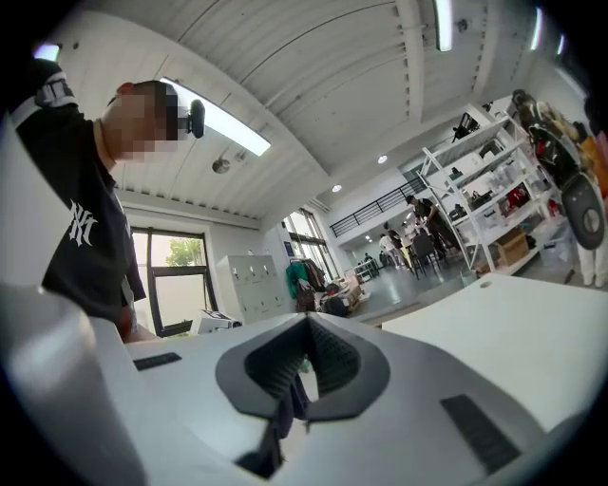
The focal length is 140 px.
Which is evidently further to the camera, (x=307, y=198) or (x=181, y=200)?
(x=307, y=198)

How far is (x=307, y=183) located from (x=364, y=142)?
132.3 centimetres

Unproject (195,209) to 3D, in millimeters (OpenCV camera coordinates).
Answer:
(-1870, -568, 2009)

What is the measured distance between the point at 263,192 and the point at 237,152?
1006 mm

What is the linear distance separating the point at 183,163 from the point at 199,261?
1676 millimetres

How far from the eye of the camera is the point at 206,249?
7.609 ft

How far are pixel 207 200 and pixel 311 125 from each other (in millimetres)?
2022

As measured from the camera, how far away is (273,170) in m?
2.154

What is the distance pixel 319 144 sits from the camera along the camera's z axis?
1.956 metres

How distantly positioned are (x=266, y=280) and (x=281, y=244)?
1657 millimetres

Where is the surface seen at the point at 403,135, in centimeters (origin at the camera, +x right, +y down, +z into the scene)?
(166.4, -186.7, 183.9)

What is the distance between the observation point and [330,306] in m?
2.768

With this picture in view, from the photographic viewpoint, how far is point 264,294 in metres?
2.164

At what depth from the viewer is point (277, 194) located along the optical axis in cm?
277.3

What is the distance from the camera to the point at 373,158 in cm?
217.7

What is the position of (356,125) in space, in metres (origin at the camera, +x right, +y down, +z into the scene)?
(0.763, -1.800, 1.762)

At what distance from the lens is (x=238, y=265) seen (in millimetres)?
2032

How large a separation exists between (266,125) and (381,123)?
6.054 feet

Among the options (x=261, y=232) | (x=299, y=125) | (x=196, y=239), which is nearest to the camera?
(x=299, y=125)

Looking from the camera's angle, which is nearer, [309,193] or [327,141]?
[327,141]

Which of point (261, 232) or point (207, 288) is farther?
point (261, 232)

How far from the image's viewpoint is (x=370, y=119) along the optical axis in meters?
1.668

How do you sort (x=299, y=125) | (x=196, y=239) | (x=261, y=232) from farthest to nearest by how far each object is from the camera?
(x=261, y=232), (x=196, y=239), (x=299, y=125)
